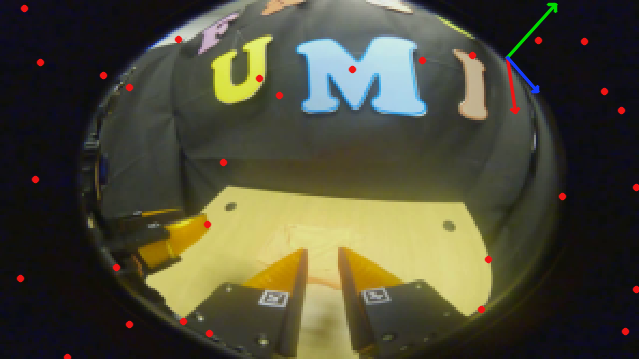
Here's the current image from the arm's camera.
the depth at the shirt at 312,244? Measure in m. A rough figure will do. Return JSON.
{"estimate_m": 0.42}
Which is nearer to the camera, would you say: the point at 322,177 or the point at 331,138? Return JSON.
{"estimate": "point at 331,138"}
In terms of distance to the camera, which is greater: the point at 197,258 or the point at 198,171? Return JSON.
{"estimate": "point at 198,171"}
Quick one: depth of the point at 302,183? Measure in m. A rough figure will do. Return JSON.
{"estimate_m": 0.63}
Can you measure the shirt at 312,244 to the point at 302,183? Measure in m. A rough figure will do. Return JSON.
{"estimate_m": 0.29}
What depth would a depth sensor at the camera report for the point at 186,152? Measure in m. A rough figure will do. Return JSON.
{"estimate_m": 0.64}
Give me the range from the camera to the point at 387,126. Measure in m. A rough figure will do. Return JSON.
{"estimate_m": 0.42}
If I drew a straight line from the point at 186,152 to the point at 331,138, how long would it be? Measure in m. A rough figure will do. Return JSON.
{"estimate_m": 0.80}
